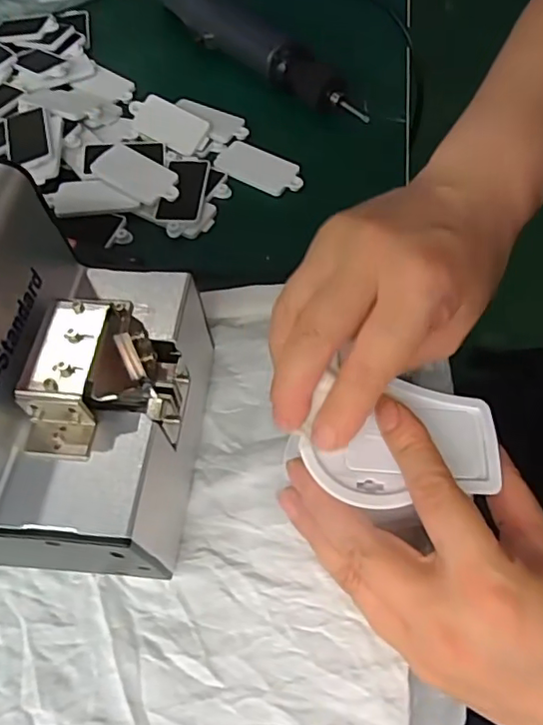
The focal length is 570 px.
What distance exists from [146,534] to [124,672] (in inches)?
2.24

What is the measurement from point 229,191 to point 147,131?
9.1 centimetres

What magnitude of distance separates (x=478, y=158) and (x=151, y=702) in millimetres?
280

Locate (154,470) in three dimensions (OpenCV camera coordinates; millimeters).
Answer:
(-61, 55, 306)

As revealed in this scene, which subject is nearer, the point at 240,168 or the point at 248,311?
the point at 248,311

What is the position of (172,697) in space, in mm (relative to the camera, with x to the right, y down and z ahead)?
(-42, 143, 262)

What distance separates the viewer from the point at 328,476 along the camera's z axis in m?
0.248

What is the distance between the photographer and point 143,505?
29.7 cm

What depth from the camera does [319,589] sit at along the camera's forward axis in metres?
0.279

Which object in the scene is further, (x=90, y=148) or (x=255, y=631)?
(x=90, y=148)

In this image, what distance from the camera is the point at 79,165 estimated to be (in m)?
0.411

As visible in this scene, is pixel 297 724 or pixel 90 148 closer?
pixel 297 724

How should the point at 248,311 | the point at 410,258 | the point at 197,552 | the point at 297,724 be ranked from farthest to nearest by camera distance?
the point at 248,311 > the point at 197,552 > the point at 297,724 > the point at 410,258

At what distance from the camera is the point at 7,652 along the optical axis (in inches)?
10.85

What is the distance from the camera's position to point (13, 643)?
27.8cm

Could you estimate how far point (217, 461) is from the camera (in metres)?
0.309

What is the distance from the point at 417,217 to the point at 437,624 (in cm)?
15.8

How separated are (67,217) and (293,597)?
0.287 meters

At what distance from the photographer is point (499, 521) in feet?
0.842

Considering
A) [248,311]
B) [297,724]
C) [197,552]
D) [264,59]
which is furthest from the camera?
[264,59]

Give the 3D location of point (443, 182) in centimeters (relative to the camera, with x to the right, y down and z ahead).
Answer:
(7.8, -8.2, 24.6)

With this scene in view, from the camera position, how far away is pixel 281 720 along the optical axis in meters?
0.256

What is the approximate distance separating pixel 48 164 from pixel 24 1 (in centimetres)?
23.2
